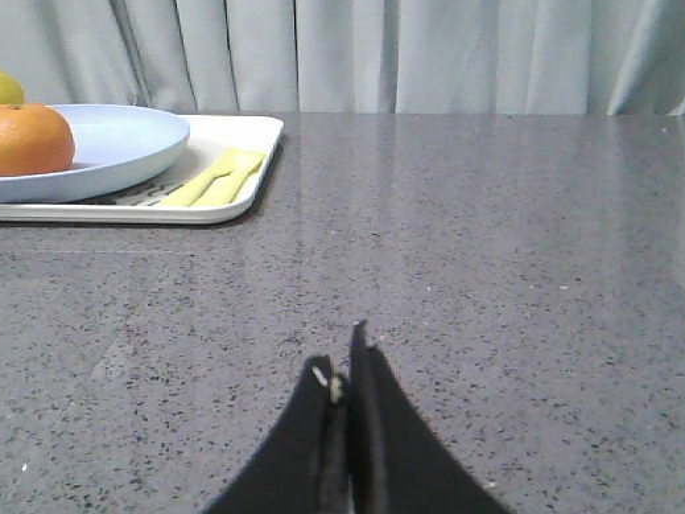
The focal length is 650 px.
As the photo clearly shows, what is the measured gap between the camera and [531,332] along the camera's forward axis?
0.320 meters

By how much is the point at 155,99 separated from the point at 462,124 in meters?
0.359

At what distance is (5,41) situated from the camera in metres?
0.732

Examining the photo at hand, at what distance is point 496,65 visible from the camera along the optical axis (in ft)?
2.359

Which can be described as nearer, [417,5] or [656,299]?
[656,299]

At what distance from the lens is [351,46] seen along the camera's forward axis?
2.384 feet

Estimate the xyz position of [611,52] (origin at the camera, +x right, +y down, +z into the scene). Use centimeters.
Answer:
(29.3, -22.3, 70.6)

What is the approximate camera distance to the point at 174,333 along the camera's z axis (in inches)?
12.49

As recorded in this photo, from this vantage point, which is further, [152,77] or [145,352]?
[152,77]

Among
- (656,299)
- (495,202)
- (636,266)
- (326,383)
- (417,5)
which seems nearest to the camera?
(326,383)

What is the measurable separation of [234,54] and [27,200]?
0.371 meters

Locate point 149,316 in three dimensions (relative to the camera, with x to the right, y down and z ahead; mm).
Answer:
(-98, 30, 331)

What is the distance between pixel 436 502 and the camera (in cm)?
7.1

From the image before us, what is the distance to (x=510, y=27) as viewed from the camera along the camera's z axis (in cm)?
69.7

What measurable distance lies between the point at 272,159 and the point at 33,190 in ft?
0.699

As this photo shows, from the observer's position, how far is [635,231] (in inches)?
16.98

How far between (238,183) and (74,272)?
0.158 metres

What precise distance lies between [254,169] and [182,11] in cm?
29.0

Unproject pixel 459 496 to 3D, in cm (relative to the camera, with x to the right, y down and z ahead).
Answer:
(1.3, 2.6, 7.2)

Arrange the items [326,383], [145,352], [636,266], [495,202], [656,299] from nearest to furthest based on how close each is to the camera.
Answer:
[326,383] < [145,352] < [656,299] < [636,266] < [495,202]

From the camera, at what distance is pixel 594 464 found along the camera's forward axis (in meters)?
0.240

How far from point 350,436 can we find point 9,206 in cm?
40.1

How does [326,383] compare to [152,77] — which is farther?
[152,77]
